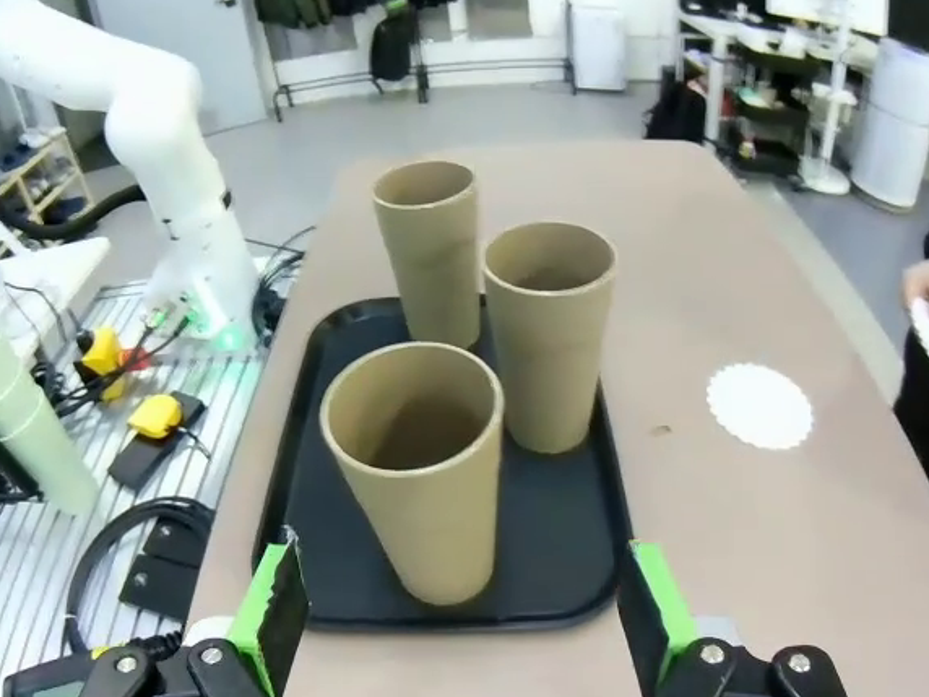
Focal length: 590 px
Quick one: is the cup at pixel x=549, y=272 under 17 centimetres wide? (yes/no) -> yes
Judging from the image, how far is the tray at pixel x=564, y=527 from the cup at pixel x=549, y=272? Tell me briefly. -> roughly 17.9 centimetres
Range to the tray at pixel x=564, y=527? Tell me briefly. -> Roughly 40.1 centimetres from the viewpoint.
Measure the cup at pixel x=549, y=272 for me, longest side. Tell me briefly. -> Roughly 16.9 centimetres.
